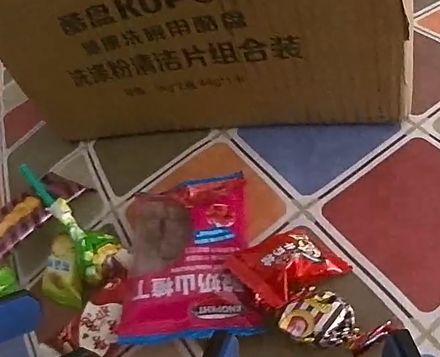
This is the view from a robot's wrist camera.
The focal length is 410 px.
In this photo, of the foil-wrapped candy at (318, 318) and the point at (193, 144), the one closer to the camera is the foil-wrapped candy at (318, 318).
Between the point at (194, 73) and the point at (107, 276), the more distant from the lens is the point at (194, 73).
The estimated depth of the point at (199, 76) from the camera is two hundred millimetres.
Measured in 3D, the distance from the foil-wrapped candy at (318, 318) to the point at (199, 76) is one hundred twenty-eight millimetres.
